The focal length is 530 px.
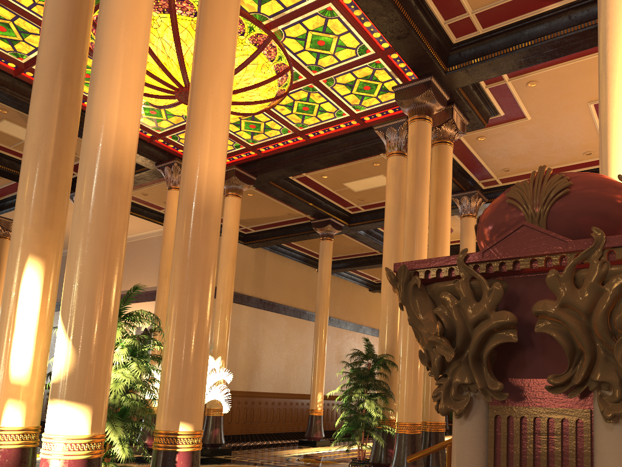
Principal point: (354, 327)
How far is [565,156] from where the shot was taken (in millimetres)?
10622

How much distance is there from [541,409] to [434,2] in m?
7.25

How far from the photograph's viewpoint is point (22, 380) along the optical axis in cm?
379

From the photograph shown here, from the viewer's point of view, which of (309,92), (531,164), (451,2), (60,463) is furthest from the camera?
(531,164)

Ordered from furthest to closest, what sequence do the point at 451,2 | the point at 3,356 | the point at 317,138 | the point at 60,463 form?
the point at 317,138 → the point at 451,2 → the point at 3,356 → the point at 60,463

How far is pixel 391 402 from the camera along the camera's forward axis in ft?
27.6

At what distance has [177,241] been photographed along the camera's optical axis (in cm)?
418

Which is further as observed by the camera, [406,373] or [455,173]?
[455,173]

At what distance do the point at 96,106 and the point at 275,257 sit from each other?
47.4ft

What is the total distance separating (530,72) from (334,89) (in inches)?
120

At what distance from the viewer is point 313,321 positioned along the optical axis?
19.6m

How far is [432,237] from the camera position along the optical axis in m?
8.35

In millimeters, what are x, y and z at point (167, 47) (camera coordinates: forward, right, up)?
(7053, -2527, 3743)

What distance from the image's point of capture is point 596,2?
6.48m

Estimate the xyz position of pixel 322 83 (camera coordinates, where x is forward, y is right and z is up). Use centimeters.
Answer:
(845, -54, 390)

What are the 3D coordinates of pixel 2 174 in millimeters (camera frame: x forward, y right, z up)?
(12015, -8023, 3474)

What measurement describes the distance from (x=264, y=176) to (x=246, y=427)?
831 centimetres

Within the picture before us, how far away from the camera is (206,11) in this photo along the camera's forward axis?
14.5 feet

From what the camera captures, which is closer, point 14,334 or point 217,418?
point 14,334

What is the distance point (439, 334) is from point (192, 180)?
12.6ft

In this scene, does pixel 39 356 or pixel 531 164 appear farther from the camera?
pixel 531 164

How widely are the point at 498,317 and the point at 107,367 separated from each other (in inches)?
128

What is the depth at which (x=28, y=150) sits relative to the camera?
13.1 feet
